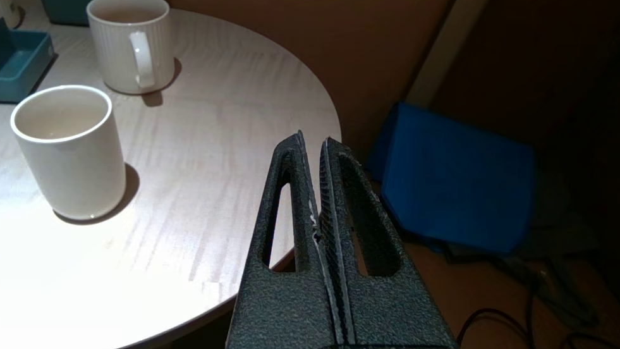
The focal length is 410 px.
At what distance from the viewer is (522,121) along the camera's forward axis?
84.9 centimetres

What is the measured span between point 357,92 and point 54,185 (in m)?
0.67

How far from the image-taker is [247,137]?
47.2cm

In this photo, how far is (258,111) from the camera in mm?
512

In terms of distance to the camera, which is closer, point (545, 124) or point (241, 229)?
point (241, 229)

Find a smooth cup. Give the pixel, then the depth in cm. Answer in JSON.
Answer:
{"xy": [68, 151], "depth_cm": 29.0}

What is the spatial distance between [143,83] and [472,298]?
0.62 m

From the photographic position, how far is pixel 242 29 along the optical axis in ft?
2.21

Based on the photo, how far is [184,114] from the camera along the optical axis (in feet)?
1.61

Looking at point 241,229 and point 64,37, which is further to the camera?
point 64,37

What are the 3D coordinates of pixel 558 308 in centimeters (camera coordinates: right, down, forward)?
(42.4, 23.0, 72.2)

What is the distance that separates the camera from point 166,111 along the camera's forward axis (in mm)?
489

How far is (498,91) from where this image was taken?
0.81m

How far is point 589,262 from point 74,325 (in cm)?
87.6

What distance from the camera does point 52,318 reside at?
291 millimetres

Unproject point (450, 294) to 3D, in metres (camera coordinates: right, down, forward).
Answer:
(0.238, 0.204, 0.713)

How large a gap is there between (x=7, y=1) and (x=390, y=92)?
0.70m

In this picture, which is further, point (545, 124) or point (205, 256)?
point (545, 124)
